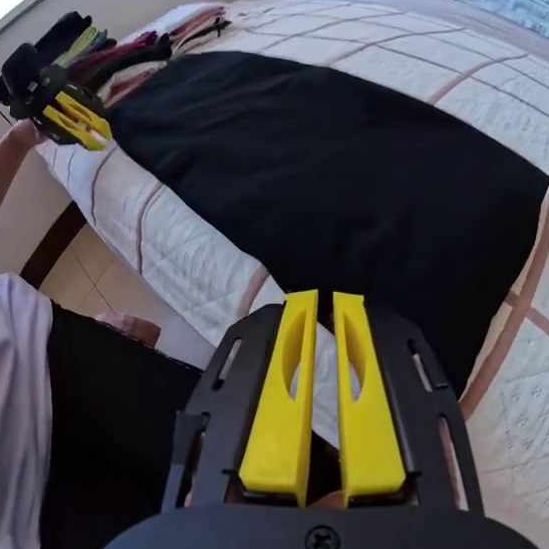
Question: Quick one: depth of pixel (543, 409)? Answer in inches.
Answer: ~5 in

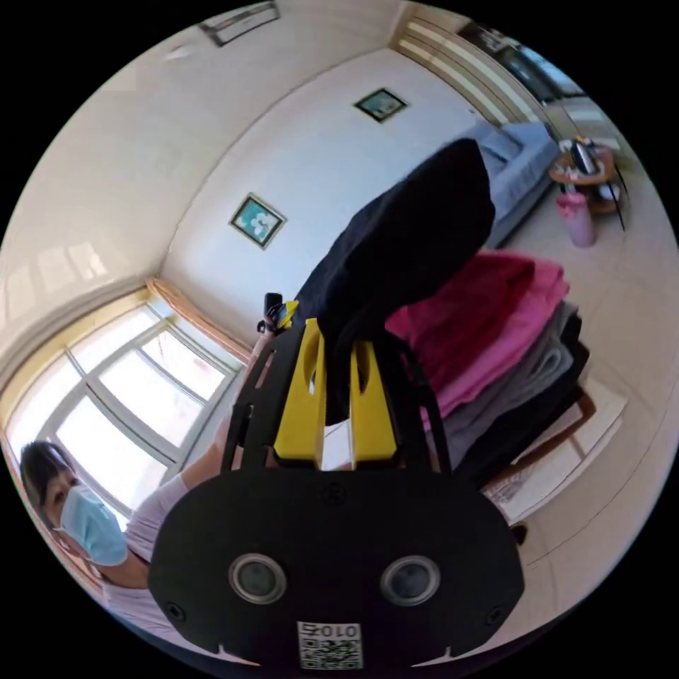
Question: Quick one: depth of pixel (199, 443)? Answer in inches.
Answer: ~65 in

